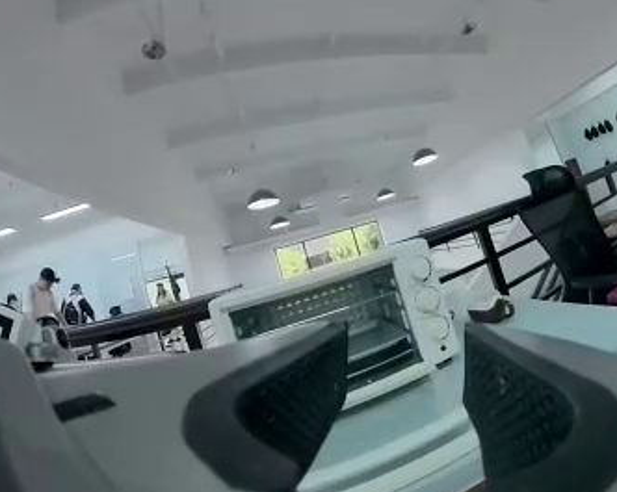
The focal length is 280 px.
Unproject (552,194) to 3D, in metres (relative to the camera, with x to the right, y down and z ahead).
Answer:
(1.239, -0.224, 1.068)

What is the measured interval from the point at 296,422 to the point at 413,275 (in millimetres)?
478

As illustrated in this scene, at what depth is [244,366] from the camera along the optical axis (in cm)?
8.4

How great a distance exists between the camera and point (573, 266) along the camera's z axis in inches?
37.25

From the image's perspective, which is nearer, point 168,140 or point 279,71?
point 279,71

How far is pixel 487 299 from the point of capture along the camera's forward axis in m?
0.61

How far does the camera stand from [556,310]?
19.53 inches

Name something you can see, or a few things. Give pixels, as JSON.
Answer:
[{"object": "oven", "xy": [352, 318]}]

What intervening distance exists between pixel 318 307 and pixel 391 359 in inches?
9.87

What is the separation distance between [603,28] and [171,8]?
4998mm

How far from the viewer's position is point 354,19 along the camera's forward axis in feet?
8.87

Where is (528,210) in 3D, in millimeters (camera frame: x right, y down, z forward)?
(1071, -137, 1098)

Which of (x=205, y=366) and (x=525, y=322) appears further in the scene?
(x=525, y=322)

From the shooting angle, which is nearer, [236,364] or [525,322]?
[236,364]

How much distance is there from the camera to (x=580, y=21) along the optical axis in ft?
5.56

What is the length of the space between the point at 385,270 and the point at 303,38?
3567 mm

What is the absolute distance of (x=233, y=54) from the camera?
122.59 inches

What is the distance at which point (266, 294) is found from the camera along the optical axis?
20.39 inches
